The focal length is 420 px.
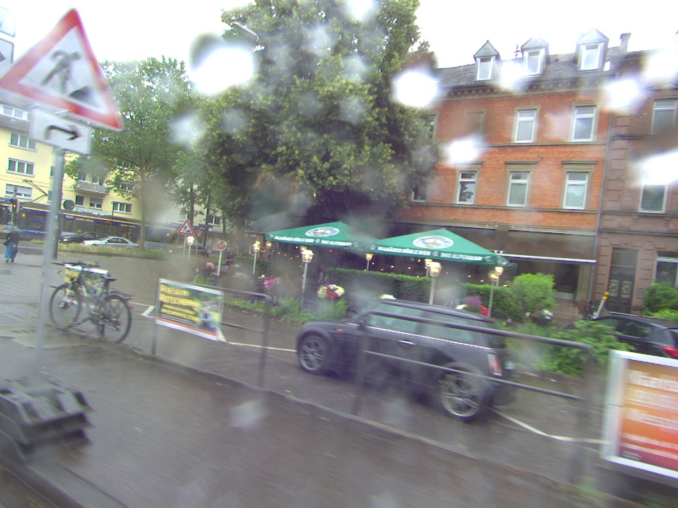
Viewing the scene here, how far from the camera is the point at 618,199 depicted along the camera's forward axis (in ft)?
69.4

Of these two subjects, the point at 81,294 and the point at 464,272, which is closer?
the point at 81,294

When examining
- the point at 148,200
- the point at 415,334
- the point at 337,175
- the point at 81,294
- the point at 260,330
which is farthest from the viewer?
the point at 337,175

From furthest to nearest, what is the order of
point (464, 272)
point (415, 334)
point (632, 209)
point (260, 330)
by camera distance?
point (464, 272) → point (632, 209) → point (260, 330) → point (415, 334)

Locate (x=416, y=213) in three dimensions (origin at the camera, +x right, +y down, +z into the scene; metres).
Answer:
(4.77, -2.40, 26.07)

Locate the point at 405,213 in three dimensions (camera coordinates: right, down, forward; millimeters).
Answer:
(4161, -2408, 26378)

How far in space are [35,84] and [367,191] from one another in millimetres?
16490

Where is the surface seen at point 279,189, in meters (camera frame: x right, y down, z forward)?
(-2.64, -2.71, 18.37)

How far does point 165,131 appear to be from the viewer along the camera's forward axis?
10.8ft

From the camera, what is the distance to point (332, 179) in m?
16.9

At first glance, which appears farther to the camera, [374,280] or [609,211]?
[609,211]

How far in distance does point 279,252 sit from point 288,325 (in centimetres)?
1815

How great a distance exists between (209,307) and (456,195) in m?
21.9

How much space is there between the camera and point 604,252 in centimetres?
2129

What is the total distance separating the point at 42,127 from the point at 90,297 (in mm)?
4440

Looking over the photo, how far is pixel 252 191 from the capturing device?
67.2 feet

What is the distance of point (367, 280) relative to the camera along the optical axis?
19603 mm

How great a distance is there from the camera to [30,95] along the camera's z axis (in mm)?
2738

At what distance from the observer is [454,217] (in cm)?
2499

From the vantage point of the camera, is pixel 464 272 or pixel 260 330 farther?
pixel 464 272

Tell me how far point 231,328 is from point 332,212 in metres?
15.6

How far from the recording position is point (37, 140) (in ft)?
9.04

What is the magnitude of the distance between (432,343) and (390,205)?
16359mm
